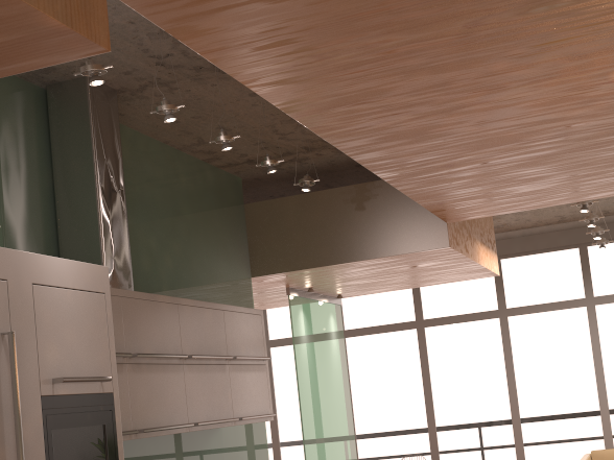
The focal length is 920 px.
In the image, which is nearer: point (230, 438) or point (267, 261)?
point (230, 438)

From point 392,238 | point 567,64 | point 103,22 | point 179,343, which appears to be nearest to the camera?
point 103,22

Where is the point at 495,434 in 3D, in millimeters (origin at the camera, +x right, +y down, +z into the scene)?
(2205, 2398, 10531)

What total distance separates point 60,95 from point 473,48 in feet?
8.17

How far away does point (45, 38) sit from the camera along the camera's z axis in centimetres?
252

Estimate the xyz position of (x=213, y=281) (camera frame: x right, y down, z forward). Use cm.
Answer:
(-65, 36, 649)

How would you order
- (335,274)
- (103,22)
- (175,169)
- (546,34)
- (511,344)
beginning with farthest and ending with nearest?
(511,344), (335,274), (175,169), (546,34), (103,22)

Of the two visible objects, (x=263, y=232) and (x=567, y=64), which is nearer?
(x=567, y=64)

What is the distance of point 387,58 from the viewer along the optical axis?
3.34 m

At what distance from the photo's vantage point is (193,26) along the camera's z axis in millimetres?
2947

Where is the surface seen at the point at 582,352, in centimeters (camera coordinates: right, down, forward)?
(316, 140, 1031)

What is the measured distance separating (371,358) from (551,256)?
2.52m

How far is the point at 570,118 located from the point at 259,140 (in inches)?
100

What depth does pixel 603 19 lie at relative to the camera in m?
3.14

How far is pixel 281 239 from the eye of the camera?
7048 millimetres

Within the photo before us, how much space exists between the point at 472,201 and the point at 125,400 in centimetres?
261

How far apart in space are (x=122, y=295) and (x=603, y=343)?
7.10 m

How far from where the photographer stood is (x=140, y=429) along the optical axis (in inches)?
181

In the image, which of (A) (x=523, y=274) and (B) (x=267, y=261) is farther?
(A) (x=523, y=274)

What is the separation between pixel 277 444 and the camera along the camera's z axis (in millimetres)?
11499

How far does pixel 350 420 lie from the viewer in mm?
8768

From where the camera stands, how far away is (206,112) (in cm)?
564

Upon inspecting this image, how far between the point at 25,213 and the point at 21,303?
137 cm
